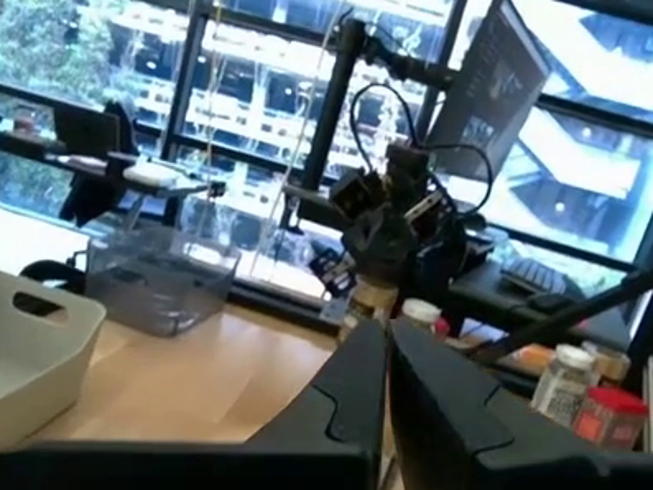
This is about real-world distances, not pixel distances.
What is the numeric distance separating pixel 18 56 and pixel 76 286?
12.292 feet

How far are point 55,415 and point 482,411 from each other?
439mm

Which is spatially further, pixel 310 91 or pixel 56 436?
pixel 310 91

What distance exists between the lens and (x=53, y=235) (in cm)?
340.7

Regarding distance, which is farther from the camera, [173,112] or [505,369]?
[173,112]

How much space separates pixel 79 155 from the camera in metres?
2.179

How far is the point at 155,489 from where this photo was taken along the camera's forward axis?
3.5cm

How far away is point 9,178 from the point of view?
340.7cm

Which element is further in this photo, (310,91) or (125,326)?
(310,91)

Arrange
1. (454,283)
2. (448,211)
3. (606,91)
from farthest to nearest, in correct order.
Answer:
(606,91) → (454,283) → (448,211)

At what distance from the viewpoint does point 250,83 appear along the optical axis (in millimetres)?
3603

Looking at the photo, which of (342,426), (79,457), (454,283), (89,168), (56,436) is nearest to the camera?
(79,457)

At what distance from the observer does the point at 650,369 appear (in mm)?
705

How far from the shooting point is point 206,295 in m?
0.681

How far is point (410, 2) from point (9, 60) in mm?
2747

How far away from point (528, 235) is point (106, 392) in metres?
3.609

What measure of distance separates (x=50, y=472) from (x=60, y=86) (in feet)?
13.733

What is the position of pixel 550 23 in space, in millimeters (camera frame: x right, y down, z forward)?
(1435, -1420, 3427)

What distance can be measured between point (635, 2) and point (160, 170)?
3035mm

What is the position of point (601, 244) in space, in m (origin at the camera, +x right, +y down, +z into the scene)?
(1.887, -0.005, 3.658)

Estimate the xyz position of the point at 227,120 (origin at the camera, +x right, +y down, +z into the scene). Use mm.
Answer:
(-676, -848, 3648)

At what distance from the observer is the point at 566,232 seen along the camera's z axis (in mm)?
3686

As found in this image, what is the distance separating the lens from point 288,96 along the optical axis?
359.0cm
